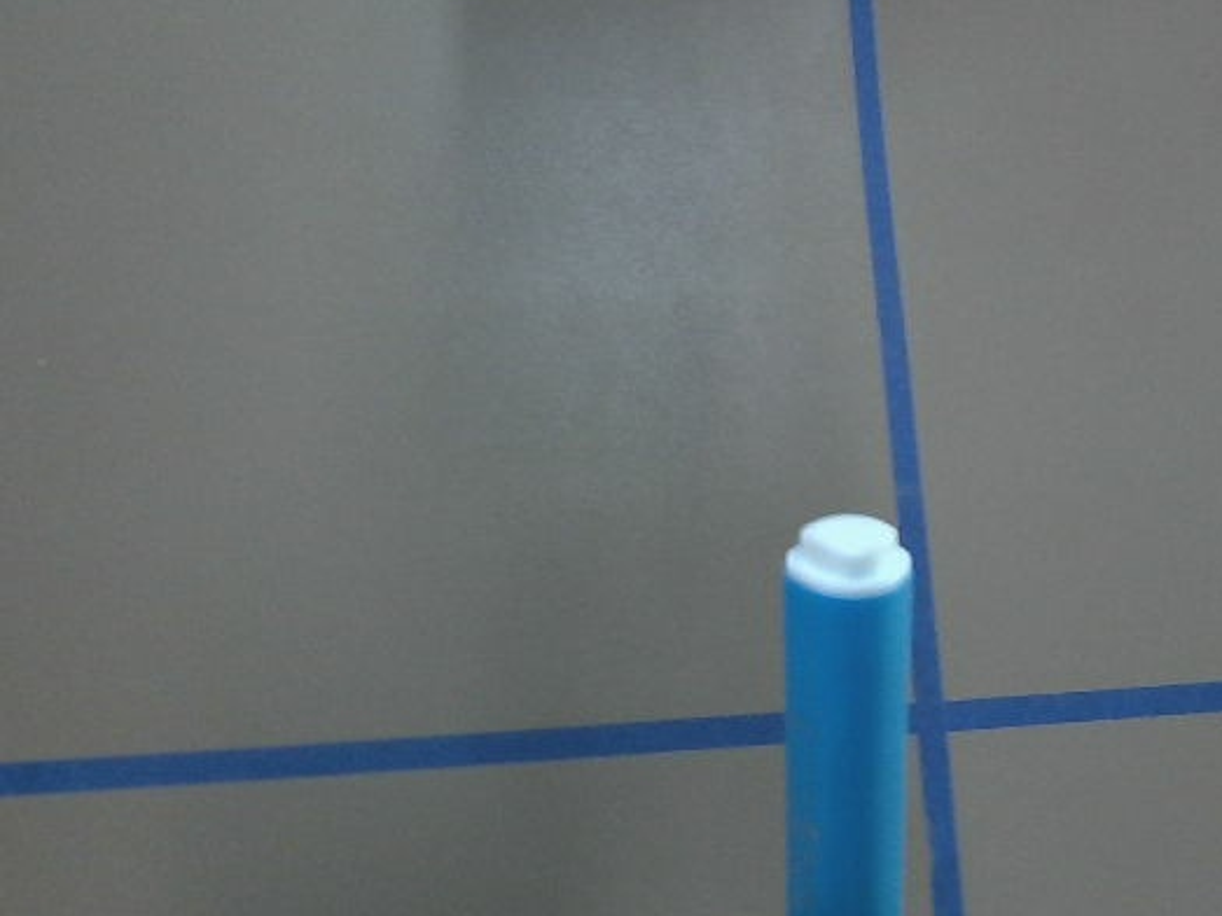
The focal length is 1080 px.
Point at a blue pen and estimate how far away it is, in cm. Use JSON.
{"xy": [844, 751], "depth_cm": 13.6}
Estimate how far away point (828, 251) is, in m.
0.418
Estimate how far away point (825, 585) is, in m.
0.133
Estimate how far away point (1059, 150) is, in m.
0.443
